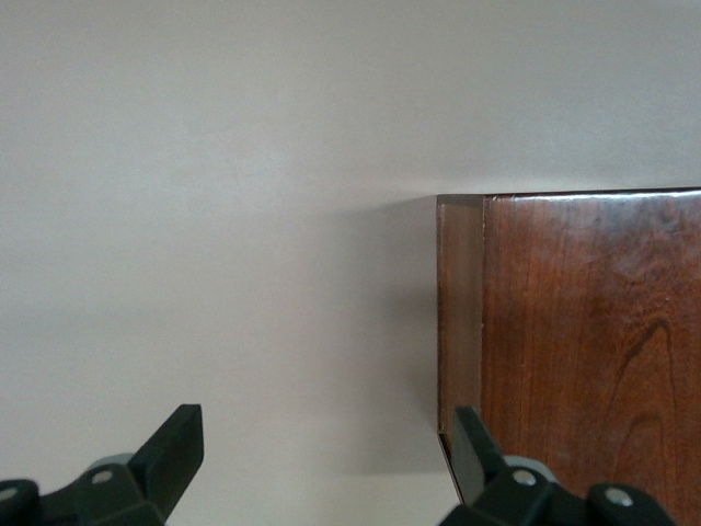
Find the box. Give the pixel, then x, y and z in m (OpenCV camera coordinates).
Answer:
[579, 329], at (0.198, 0.054, 0.370)

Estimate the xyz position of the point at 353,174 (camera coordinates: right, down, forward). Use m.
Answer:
(-0.001, -0.122, 0.557)

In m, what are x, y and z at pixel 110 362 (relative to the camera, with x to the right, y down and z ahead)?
(-0.348, 0.135, 0.600)

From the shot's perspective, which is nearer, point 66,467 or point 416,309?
point 416,309

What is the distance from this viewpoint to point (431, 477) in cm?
62.9

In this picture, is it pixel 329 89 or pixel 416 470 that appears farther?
pixel 416 470

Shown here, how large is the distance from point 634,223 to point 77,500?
40.6cm

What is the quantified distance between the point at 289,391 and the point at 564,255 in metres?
0.412

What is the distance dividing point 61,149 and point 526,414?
0.636 meters

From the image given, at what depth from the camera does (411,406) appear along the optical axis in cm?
61.0

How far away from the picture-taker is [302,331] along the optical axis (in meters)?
0.592

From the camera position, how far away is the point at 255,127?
548 millimetres

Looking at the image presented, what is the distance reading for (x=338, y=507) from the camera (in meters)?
0.637

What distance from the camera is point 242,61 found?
1.754ft

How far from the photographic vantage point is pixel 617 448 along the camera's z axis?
15.32 inches

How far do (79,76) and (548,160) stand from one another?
24.20 inches

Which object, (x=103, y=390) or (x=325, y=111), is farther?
(x=103, y=390)

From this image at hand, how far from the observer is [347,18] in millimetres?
526
